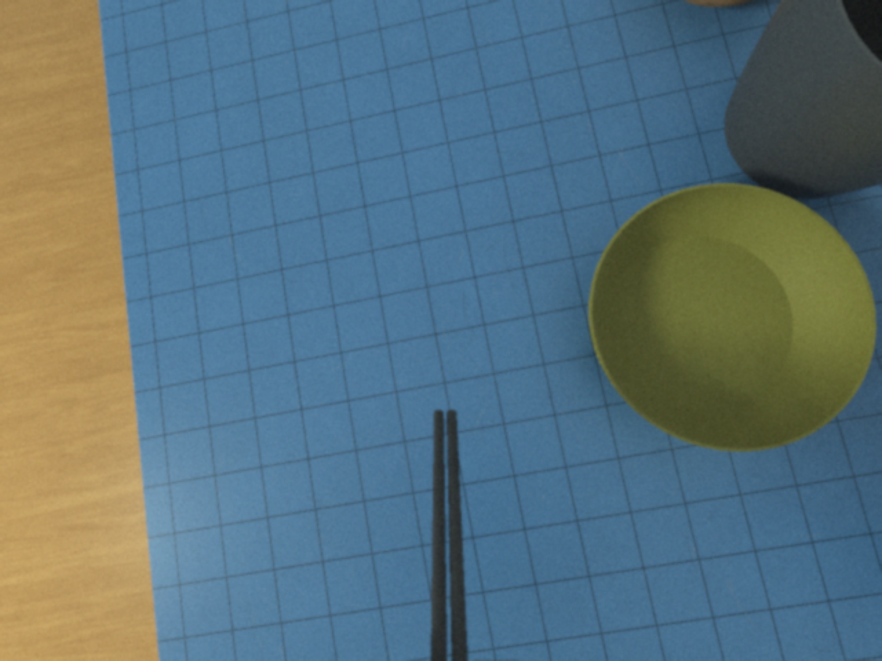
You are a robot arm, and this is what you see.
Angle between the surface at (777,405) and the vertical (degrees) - 36 degrees
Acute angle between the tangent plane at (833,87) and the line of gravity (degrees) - 4 degrees
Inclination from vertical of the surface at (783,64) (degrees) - 6 degrees
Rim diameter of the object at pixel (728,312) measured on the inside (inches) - 4.0 in
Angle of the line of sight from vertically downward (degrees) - 8 degrees
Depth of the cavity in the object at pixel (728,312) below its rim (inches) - 0.9 in
